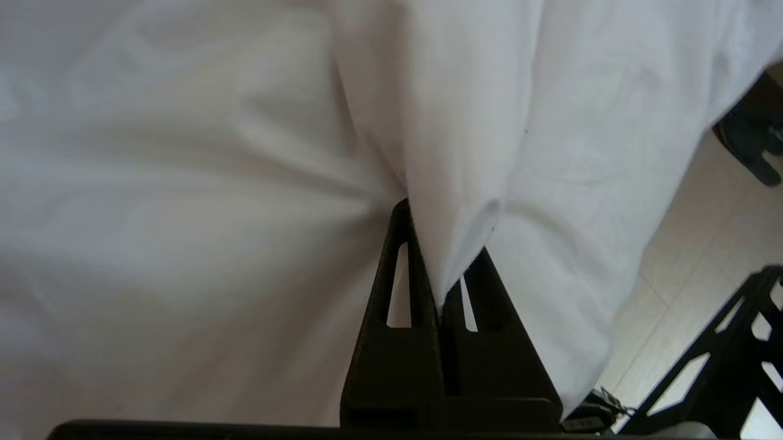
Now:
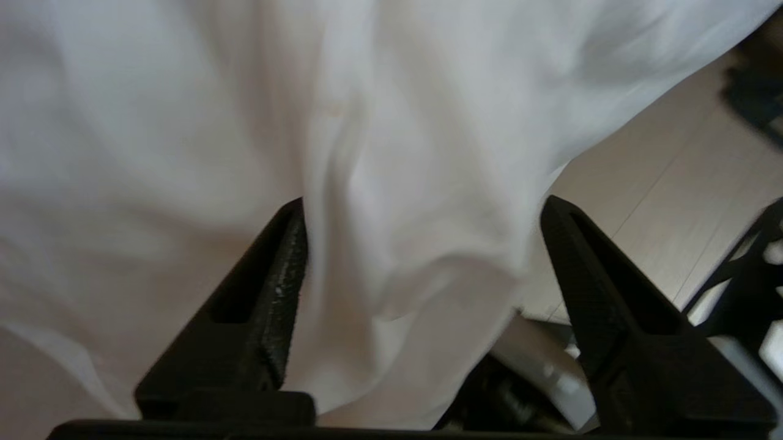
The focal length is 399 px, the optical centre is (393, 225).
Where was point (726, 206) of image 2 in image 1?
[710, 238]
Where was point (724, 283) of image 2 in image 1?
[703, 358]
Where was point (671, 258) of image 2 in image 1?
[654, 288]
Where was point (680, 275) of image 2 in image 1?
[661, 305]
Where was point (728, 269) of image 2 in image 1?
[712, 341]
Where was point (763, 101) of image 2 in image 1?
[753, 133]
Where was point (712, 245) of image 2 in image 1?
[695, 277]
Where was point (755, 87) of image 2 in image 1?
[747, 119]
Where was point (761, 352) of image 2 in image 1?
[739, 431]
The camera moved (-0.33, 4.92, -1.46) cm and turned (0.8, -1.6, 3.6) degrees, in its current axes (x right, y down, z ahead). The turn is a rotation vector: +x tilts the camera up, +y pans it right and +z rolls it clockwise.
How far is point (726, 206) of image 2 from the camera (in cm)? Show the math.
Match in image 1: (710, 238)
Lens distortion: small
With the camera's turn undone = (710, 238) rotated by (-0.8, 1.6, -3.6) degrees = (729, 223)
Parallax in y = 223 - 206 = 17 px
Pixels from centre = 223 - 225 = -2 px
Depth = (focal length × move down - pixels from centre × move ahead) / parallax = (399 × 4.92 - (-2) × (-1.46)) / 17 = (1963.08 - 2.92) / 17 = 1960.16 / 17 = 115.3 cm
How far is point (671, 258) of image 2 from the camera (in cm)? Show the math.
Match in image 1: (654, 288)
Lens distortion: small
With the camera's turn undone = (654, 288) rotated by (-0.8, 1.6, -3.6) degrees = (674, 278)
Parallax in y = 278 - 258 = 20 px
Pixels from centre = 278 - 225 = 53 px
Depth = (focal length × move down - pixels from centre × move ahead) / parallax = (399 × 4.92 - 53 × (-1.46)) / 20 = (1963.08 - (-77.38)) / 20 = 2040.46 / 20 = 102.0 cm
